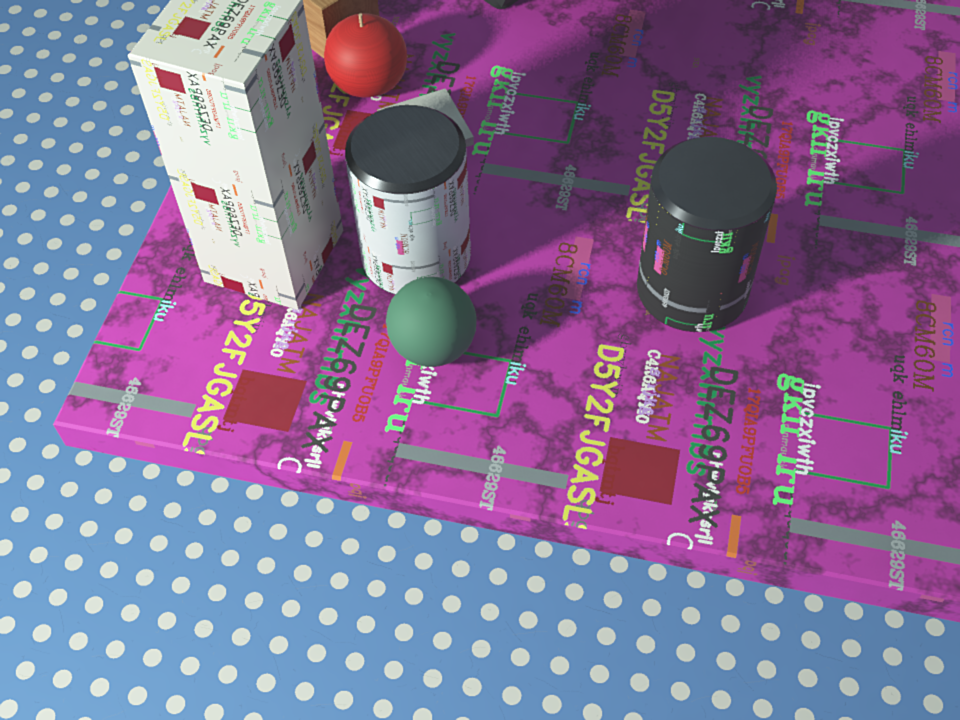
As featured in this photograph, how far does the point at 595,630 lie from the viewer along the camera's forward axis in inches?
62.21

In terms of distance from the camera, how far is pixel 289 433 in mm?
758

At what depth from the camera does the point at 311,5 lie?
35.74 inches

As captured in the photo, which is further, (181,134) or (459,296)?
(459,296)

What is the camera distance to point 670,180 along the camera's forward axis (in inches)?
28.42

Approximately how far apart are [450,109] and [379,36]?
0.239 feet

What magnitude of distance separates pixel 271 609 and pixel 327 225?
35.78 inches

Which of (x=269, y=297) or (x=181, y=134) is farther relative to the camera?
(x=269, y=297)

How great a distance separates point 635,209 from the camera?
85.4cm

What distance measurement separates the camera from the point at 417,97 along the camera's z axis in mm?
909

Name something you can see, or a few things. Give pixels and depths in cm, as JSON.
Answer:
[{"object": "ball", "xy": [431, 321], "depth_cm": 74.0}, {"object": "box", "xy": [243, 141], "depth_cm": 68.5}]

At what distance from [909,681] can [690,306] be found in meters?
0.971

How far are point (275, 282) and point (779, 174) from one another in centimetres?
36.3

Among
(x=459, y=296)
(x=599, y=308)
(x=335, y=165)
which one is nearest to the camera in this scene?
(x=459, y=296)

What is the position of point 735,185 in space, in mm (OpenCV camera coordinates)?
(150, -102, 719)

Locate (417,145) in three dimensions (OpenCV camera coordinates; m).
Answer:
(-0.038, -0.130, 0.742)

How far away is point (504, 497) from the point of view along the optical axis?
730 millimetres

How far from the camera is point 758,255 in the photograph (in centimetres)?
75.2
